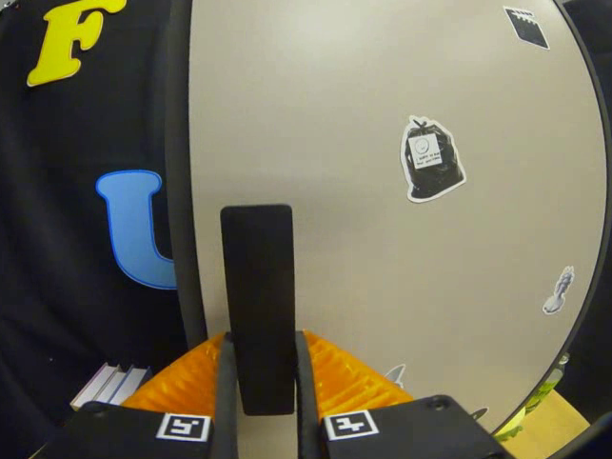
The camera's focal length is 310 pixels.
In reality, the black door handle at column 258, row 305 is 3.0 centimetres wide.
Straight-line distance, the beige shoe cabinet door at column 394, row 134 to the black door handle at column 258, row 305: 12.0 centimetres.
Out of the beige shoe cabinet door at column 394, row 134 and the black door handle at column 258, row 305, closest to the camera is the black door handle.
